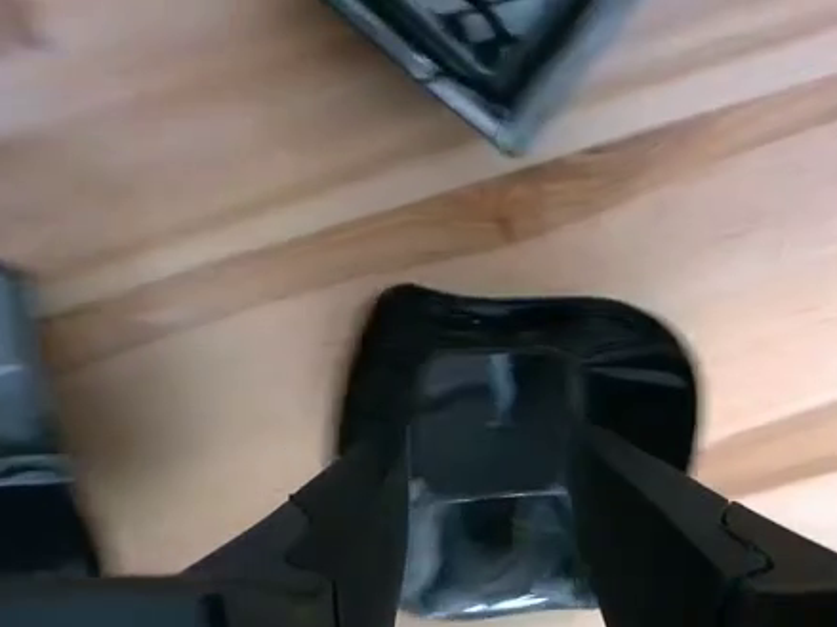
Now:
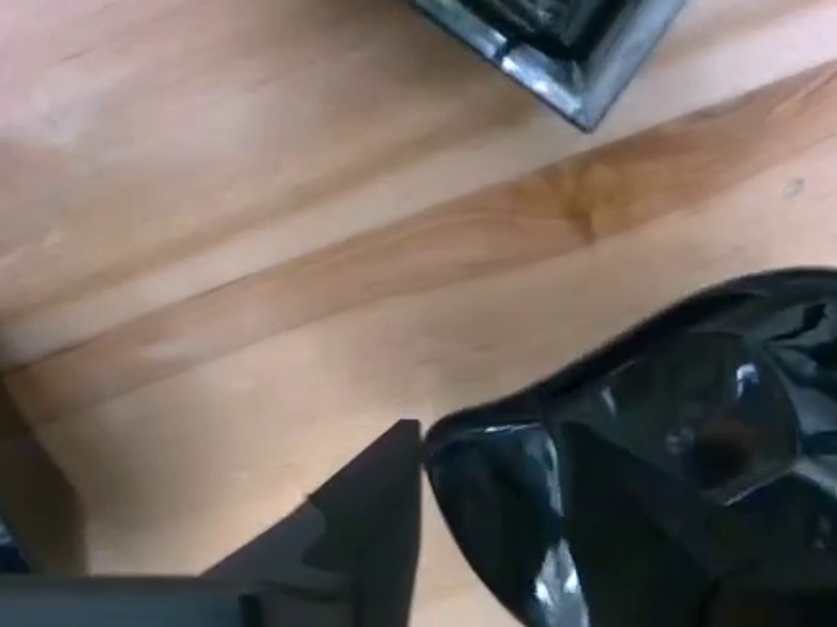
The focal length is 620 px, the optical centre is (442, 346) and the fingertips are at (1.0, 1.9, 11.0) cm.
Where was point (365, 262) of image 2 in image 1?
[334, 248]
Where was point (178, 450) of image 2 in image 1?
[168, 403]
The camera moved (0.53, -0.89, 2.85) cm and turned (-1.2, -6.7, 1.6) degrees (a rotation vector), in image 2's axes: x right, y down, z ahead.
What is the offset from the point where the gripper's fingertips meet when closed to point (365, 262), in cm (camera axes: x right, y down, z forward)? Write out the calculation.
Same point in image 1: (334, 248)
Lens distortion: small
Corrected for the turn = (334, 248) rotated by (1.2, 6.7, -1.6) degrees = (404, 238)
Parallax in x = 404 - 365 = 39 px
Pixels from centre = 404 - 442 = -38 px
Depth = (focal length * move right - pixels from centre * move ahead) / parallax = (620 * 0.53 - (-38) * 2.85) / 39 = (328.6 - (-108.3)) / 39 = 436.9 / 39 = 11.2 cm
Right of the camera = (x - centre x) * depth / focal length = (365 - 442) * 11.2 / 620 = -1.4 cm
Down from the camera = (y - centre y) * depth / focal length = (262 - 346) * 11.2 / 620 = -1.5 cm
From the fingertips = (right, down, depth) - fingertips = (-1.4, -1.5, 11.2) - (1.0, 1.9, 11.0) = (-2.4, -3.4, 0.2) cm
Between the fingers? no
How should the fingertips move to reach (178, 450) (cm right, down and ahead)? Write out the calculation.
Same point in image 1: (168, 403)
Lens distortion: small
Corrected for the turn = (168, 403) rotated by (1.2, 6.7, -1.6) degrees = (253, 394)
Parallax in x = 253 - 178 = 75 px
Pixels from centre = 253 - 442 = -189 px
Depth = (focal length * move right - pixels from centre * move ahead) / parallax = (620 * 0.53 - (-189) * 2.85) / 75 = (328.6 - (-538.65)) / 75 = 867.25 / 75 = 11.6 cm
Right of the camera = (x - centre x) * depth / focal length = (178 - 442) * 11.6 / 620 = -4.9 cm
Down from the camera = (y - centre y) * depth / focal length = (450 - 346) * 11.6 / 620 = 1.9 cm
From the fingertips = (right, down, depth) - fingertips = (-4.9, 1.9, 11.6) - (1.0, 1.9, 11.0) = (-5.9, 0.0, 0.6) cm
Between the fingers? no
